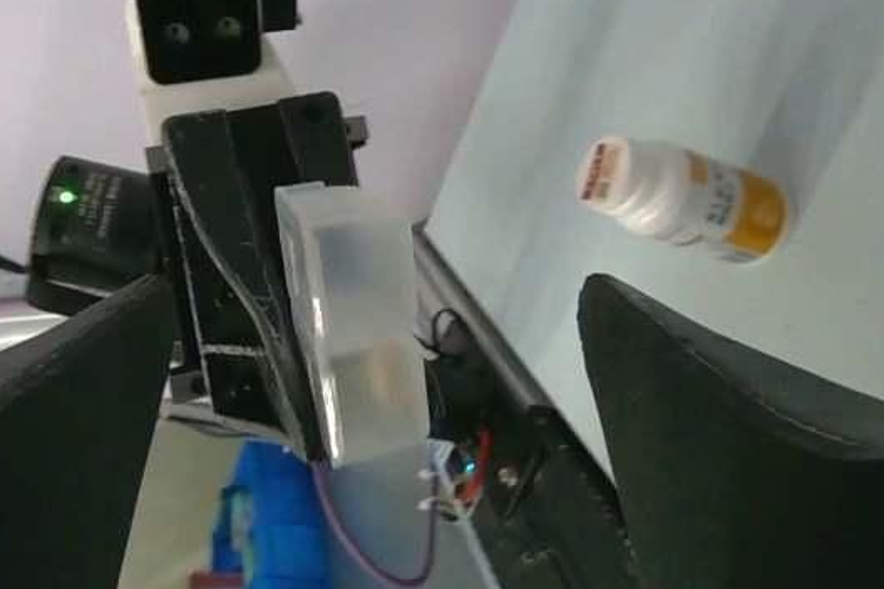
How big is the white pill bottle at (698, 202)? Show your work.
Actual size ≈ 11.2 cm
Endpoints: (584, 164), (787, 232)
Apparent size = √((787 − 584)² + (232 − 164)²) = 214 px
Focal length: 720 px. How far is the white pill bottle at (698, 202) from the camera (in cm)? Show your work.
Depth = focal length × actual size / apparent size = 720 × 11.2 / 214 = 37.7 cm
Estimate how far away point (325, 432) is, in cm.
15.9
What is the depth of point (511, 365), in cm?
58.5
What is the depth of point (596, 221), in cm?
53.5
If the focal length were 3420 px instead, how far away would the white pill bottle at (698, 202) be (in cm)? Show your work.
Depth = focal length × actual size / apparent size = 3420 × 11.2 / 214 = 179.0 cm
